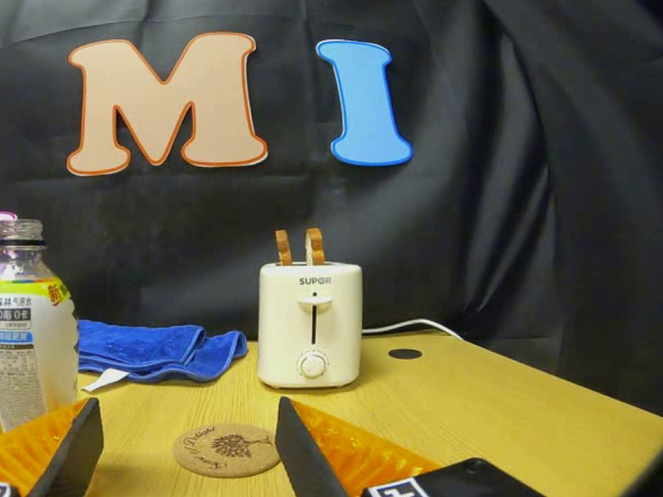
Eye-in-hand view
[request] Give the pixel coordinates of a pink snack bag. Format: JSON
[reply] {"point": null}
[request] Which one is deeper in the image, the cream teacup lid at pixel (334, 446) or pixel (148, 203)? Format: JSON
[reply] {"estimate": null}
[request] Point to a white toaster, then give the depth in mm. Format: JSON
[reply] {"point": [310, 325], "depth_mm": 420}
[request] Does this frame include the bottle? Format: JSON
[reply] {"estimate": true}
[request] which is deeper the folded blue towel or pixel (237, 182)
Format: JSON
[reply] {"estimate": "pixel (237, 182)"}
[request] Find the depth of pixel (424, 70). [mm] No need to be exact. Format: JSON
[reply] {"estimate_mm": 703}
